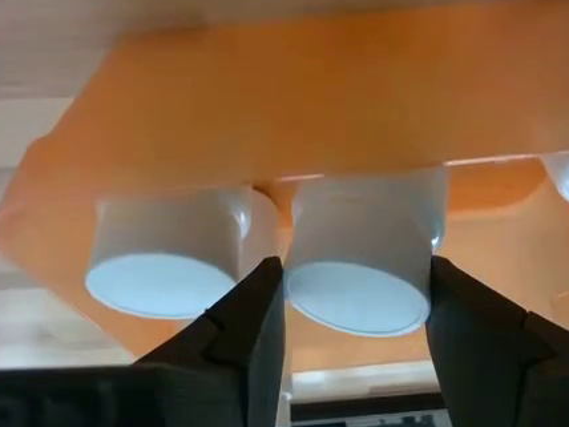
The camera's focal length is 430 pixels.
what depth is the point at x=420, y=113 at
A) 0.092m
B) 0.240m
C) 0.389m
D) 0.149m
A) 0.092m

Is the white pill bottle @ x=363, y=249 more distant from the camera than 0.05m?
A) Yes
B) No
A) Yes

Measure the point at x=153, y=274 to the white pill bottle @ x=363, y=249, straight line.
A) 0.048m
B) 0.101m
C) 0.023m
A) 0.048m

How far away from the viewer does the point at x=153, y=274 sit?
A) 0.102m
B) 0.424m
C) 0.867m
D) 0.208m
A) 0.102m

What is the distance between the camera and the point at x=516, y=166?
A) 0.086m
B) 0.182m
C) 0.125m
B) 0.182m

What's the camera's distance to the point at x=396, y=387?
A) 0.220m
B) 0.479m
B) 0.479m

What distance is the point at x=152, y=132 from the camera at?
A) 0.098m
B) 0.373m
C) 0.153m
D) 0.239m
A) 0.098m

